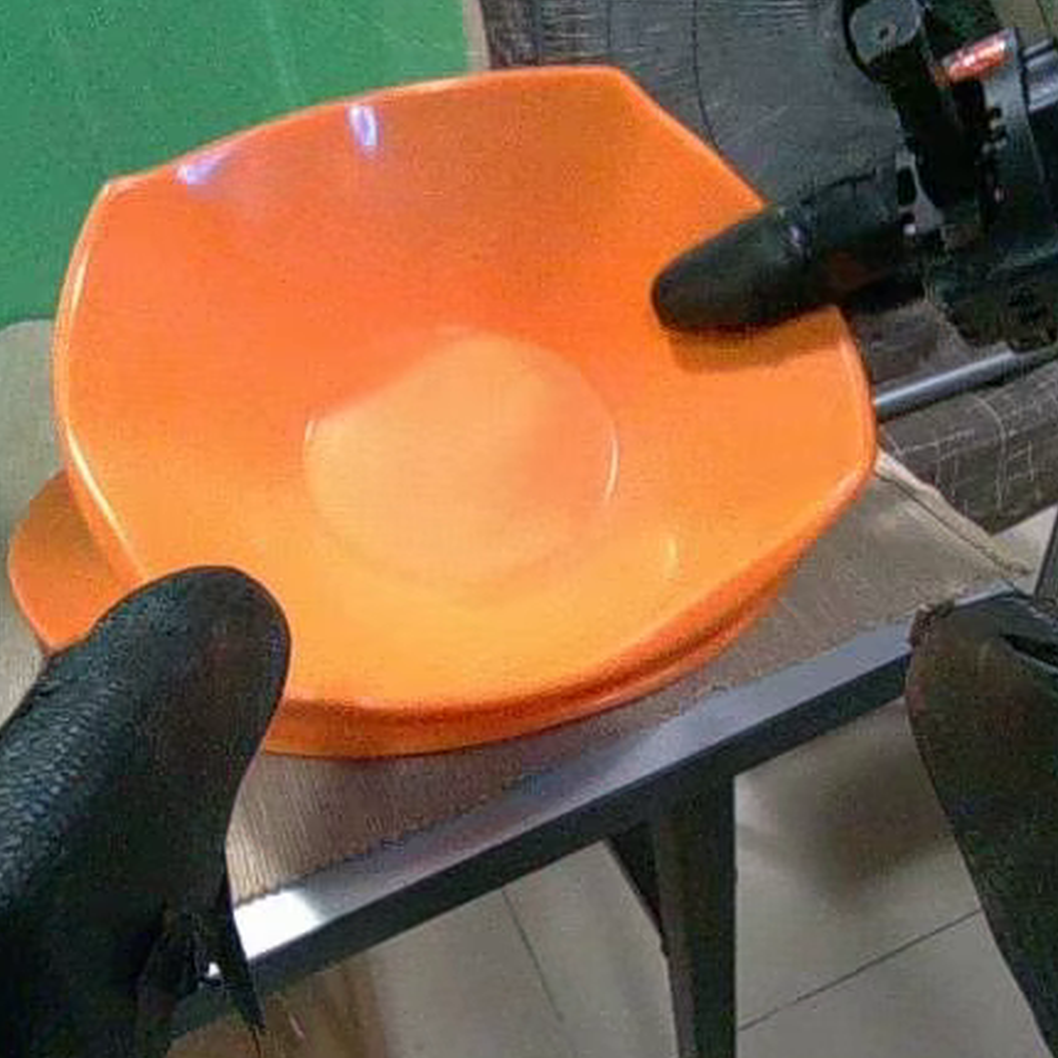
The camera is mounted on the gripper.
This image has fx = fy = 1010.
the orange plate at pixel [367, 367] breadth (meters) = 0.182
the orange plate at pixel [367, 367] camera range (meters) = 0.303
